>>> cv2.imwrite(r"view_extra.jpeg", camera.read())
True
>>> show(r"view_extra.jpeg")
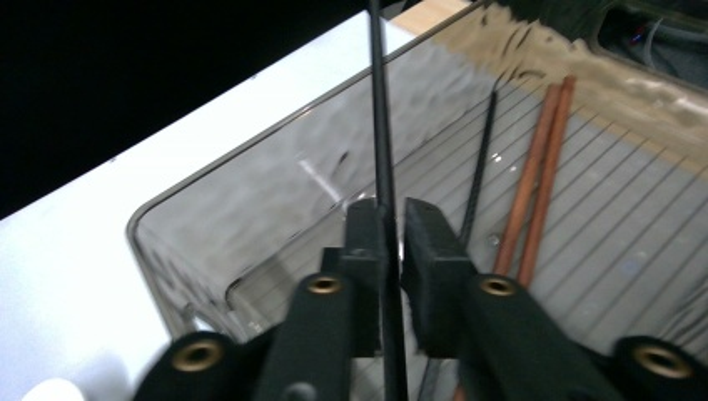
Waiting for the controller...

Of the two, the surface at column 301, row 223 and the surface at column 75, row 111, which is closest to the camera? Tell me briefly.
The surface at column 301, row 223, I think.
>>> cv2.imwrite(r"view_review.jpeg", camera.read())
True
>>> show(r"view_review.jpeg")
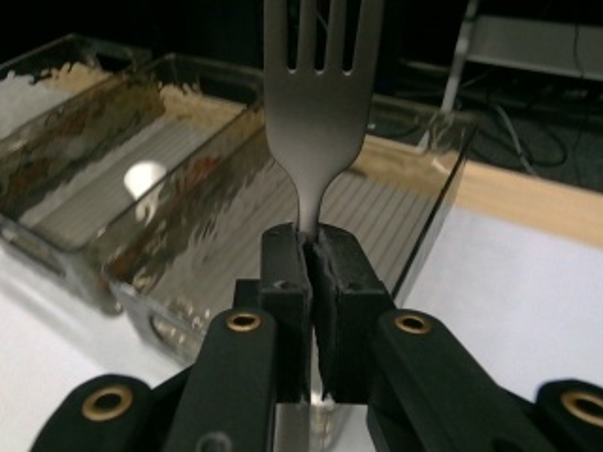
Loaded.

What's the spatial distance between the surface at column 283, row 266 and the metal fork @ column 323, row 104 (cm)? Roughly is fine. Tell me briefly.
Somewhere around 4 cm.
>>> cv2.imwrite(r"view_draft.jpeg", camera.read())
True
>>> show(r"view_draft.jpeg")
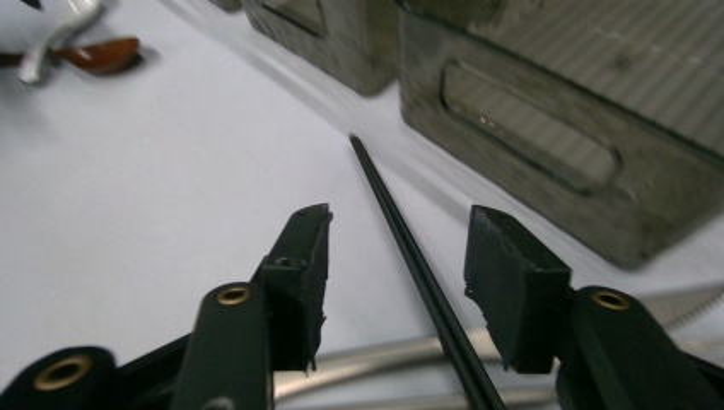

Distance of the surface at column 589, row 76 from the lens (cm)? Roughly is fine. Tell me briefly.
23 cm or so.
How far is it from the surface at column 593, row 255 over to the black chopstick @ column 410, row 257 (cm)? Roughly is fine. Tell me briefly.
About 9 cm, straight-line.
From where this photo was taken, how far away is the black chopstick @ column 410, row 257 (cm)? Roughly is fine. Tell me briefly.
About 18 cm from the camera.
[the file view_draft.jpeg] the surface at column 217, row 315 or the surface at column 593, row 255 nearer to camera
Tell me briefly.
The surface at column 217, row 315, I think.
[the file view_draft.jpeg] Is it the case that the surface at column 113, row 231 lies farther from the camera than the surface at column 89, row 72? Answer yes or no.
No
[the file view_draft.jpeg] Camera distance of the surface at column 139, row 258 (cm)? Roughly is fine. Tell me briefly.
Approximately 21 cm.
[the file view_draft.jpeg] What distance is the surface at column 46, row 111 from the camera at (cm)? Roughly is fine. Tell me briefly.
Its depth is about 29 cm.
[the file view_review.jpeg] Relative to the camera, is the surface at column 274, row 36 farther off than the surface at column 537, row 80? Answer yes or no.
No
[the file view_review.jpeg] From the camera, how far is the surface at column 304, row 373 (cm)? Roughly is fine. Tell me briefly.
Approximately 8 cm.
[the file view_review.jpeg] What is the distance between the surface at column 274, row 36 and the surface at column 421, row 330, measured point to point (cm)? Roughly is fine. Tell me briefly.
7 cm or so.
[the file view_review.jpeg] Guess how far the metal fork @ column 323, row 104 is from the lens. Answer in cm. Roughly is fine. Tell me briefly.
It's roughly 9 cm from the lens.
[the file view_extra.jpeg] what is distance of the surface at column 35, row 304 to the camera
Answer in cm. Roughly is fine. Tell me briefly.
Roughly 21 cm from the viewpoint.
